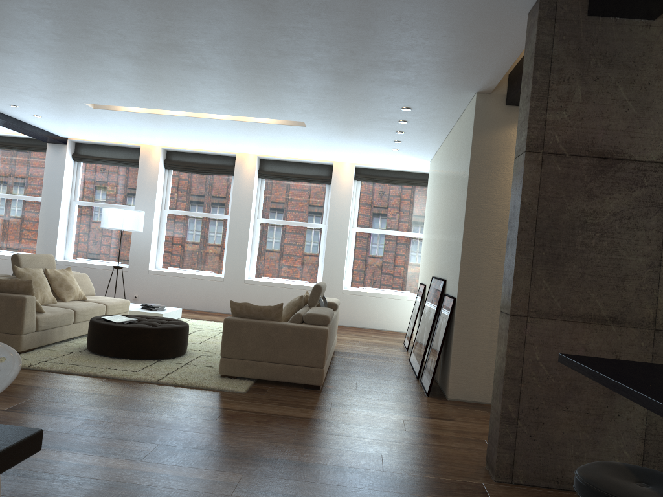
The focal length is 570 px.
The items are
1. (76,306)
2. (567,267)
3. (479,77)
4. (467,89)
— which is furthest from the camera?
(76,306)

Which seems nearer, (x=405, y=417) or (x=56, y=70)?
(x=405, y=417)

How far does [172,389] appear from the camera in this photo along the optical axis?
194 inches

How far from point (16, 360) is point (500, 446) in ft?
8.90

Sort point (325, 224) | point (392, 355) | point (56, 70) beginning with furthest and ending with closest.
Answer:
point (325, 224) > point (392, 355) > point (56, 70)

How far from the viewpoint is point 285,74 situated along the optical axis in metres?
5.62

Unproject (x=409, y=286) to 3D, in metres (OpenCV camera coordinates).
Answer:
(1.48, 0.72, 10.88)

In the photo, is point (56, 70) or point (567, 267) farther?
point (56, 70)

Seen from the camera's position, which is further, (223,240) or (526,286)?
(223,240)

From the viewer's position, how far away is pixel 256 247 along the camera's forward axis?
36.3ft

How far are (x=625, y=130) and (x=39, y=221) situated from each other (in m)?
10.5

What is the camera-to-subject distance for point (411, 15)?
3991mm

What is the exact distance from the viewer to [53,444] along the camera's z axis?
3.41 meters

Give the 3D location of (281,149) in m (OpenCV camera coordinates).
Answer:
(-0.85, -1.69, 9.82)

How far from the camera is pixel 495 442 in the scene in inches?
140

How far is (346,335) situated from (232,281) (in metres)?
2.63

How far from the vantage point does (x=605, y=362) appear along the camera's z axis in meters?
2.47

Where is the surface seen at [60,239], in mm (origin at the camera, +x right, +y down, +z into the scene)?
(-5224, -169, 11070)

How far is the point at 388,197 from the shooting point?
11.0 meters

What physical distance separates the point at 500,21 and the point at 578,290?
1909 mm

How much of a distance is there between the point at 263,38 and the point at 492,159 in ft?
7.99

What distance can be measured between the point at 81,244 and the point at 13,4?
24.4ft
